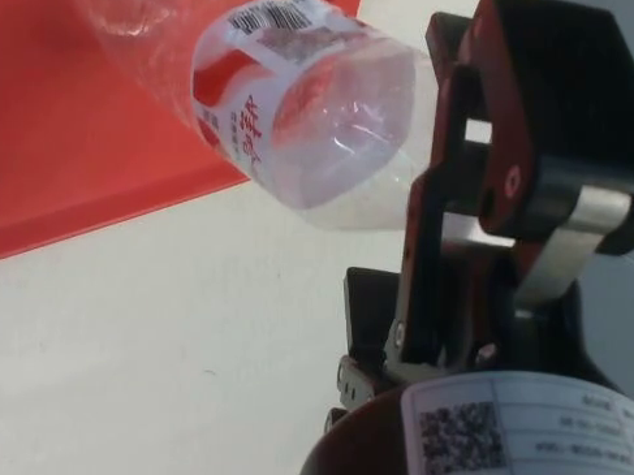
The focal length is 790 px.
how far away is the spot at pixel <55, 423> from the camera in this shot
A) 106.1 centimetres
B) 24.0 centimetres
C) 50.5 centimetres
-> C
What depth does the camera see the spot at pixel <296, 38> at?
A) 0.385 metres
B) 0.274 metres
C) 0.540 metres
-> B
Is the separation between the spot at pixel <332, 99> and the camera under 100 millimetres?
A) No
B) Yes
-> A
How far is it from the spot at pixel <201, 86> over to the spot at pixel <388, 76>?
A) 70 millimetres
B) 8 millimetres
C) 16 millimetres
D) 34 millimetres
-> A
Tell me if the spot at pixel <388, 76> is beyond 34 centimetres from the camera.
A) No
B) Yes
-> A
